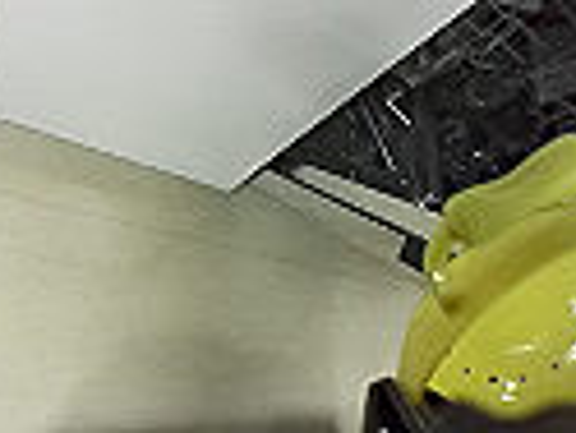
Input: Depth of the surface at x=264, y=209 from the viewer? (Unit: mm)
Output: 1137 mm
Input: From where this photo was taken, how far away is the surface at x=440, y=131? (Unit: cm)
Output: 122.8 cm
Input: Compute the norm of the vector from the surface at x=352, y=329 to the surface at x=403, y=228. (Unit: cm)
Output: 72.3 cm
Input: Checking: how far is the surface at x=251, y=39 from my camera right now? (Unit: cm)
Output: 54.3 cm
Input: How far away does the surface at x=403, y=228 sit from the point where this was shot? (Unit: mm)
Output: 503 mm
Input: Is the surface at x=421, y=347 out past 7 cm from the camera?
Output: yes
